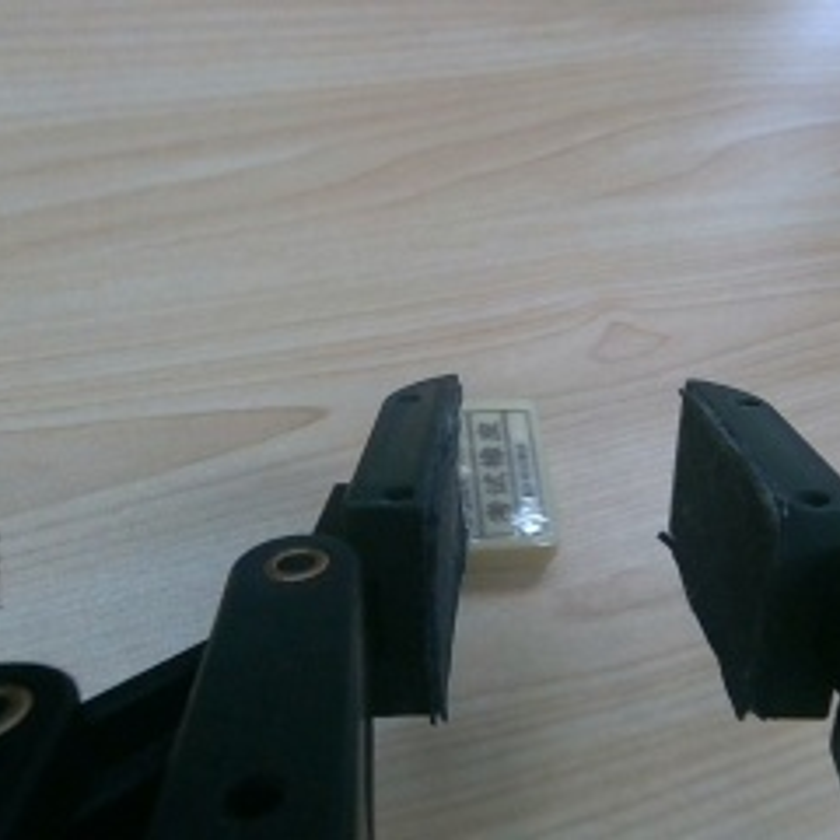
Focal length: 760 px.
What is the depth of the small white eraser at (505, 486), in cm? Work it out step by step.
Actual size ~ 3.3 cm
Endpoints: (493, 399), (516, 558)
Apparent size = sqrt((516 - 493)**2 + (558 - 399)**2) = 161 px
Distance from the camera = focal length * actual size / apparent size = 760 * 3.3 / 161 = 15.6 cm
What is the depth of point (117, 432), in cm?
15.3
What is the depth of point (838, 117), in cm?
25.1
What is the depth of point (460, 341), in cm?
17.8
